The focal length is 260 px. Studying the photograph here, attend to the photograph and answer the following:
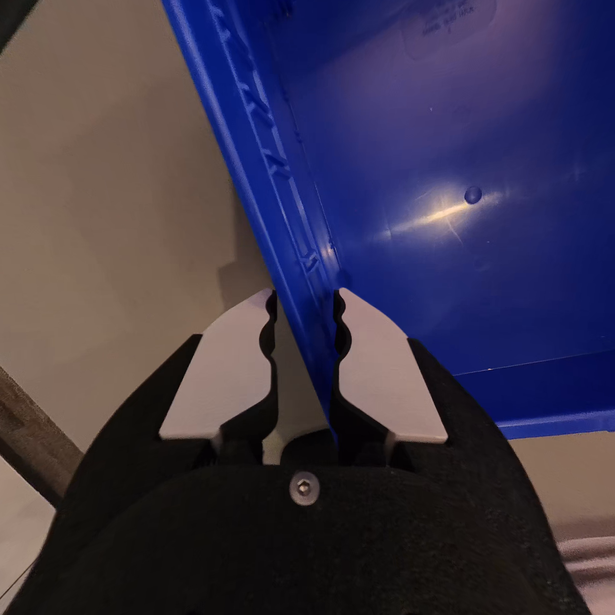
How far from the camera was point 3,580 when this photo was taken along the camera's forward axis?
1.52 meters

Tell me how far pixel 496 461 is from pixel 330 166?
0.570 ft

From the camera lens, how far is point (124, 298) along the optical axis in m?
0.24

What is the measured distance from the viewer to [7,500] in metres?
1.65

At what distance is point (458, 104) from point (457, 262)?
3.65 inches

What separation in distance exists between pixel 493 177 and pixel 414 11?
0.10 metres

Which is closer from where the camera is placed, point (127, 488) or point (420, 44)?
point (127, 488)

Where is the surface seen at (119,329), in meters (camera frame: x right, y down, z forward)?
(-0.184, 0.022, 0.253)

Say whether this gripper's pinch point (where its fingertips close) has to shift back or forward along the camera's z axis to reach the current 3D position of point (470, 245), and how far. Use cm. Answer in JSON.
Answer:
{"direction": "forward", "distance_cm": 3.0}

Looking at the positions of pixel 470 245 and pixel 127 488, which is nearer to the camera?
pixel 127 488

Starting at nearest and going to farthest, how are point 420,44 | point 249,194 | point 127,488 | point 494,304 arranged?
point 127,488, point 249,194, point 420,44, point 494,304

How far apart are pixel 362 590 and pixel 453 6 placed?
0.23m

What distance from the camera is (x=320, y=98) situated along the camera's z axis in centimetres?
15.9

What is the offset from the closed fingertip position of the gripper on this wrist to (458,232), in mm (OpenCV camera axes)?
(102, -42, 28)

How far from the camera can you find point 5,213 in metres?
0.23

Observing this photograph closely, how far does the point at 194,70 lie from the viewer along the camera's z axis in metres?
0.08

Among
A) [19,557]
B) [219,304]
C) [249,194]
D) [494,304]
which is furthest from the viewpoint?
[19,557]

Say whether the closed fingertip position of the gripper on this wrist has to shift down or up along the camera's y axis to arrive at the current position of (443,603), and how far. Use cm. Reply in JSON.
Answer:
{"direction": "down", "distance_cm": 5.1}

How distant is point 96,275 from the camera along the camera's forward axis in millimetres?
235

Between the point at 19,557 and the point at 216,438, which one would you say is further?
the point at 19,557

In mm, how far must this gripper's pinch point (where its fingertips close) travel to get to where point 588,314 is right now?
195

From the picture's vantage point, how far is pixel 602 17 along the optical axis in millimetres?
127

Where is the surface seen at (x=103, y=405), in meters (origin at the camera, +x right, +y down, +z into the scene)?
(-0.234, 0.112, 0.296)

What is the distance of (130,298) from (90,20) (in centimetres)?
19.1

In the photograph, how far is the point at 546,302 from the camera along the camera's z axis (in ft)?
0.58

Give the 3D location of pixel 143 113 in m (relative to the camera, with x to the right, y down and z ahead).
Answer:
(-0.114, -0.135, 0.179)

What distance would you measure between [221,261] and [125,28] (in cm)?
15.4
